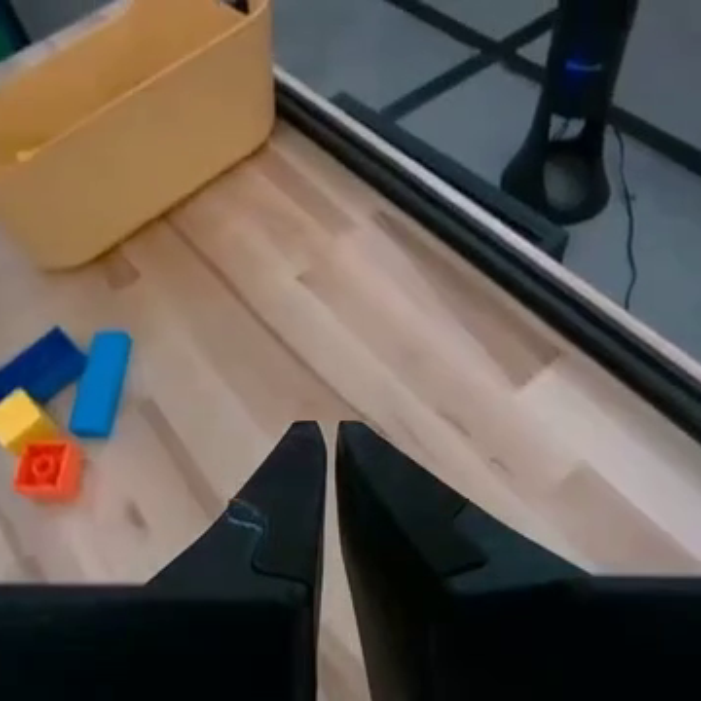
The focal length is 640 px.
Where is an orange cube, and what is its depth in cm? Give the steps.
Position in the image: (51, 464)
Edge pixels: (18, 470), (80, 470)
Apparent size = 80 - 18 = 62 px
Actual size ~ 3.9 cm
Depth = focal length * actual size / apparent size = 640 * 3.9 / 62 = 40.3 cm
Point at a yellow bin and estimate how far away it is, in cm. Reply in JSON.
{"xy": [73, 152], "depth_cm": 41.3}
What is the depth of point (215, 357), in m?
0.43
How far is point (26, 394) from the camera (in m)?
0.41
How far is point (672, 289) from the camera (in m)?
1.36
